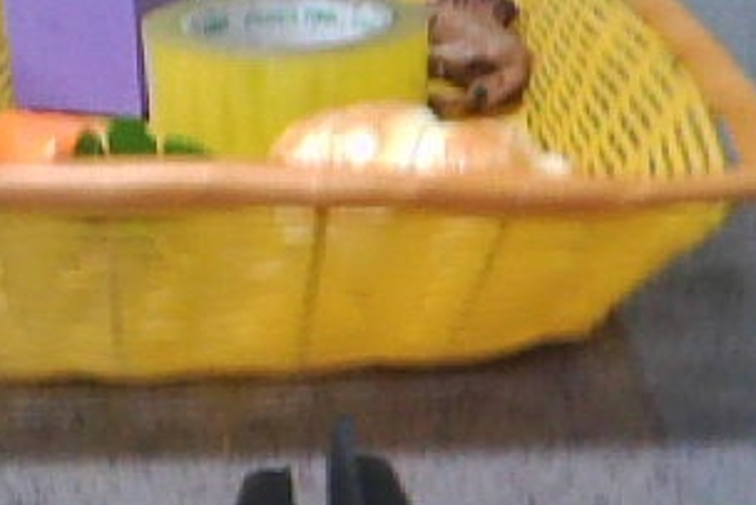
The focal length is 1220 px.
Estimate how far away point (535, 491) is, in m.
0.287
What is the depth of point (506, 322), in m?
0.303
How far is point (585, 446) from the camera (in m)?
0.302
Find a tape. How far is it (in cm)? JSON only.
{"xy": [237, 65], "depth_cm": 42.8}
